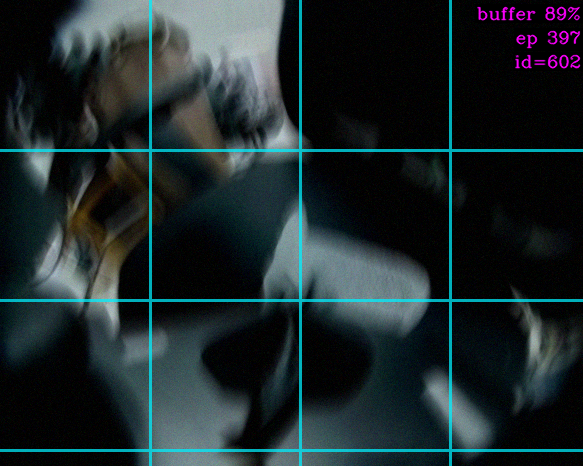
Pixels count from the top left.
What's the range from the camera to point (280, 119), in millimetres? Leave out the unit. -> 867
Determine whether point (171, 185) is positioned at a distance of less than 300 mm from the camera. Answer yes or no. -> No.
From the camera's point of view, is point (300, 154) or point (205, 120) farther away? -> point (205, 120)
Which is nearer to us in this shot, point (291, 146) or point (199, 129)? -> point (199, 129)
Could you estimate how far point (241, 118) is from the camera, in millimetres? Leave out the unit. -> 728
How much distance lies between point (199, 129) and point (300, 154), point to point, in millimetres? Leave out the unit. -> 498
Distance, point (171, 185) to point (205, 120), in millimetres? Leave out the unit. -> 317
